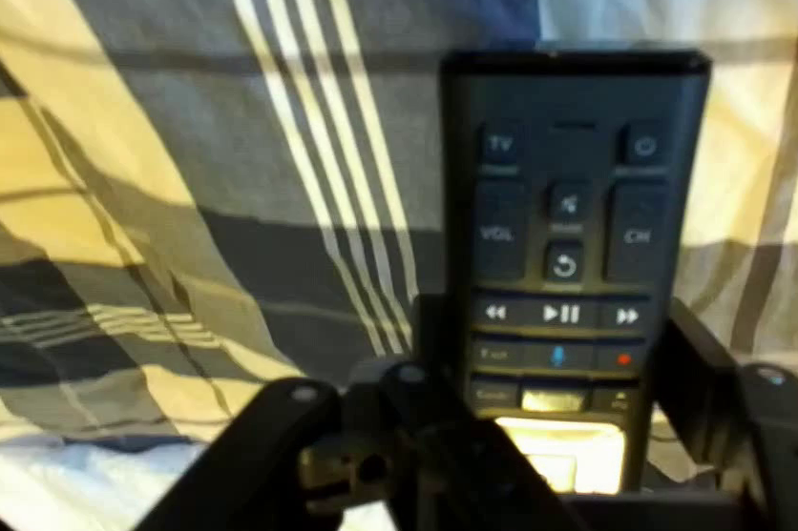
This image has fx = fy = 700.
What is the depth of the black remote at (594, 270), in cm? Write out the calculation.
True span ~ 4.5 cm
Endpoints: (448, 270), (674, 271)
Span in pixels = sqrt((674 - 448)**2 + (271 - 270)**2) = 226 px
Distance from the camera = focal length * true span / span in pixels = 700 * 4.5 / 226 = 13.9 cm
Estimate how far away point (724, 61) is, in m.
0.209
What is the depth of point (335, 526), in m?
0.121
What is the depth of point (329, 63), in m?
0.238
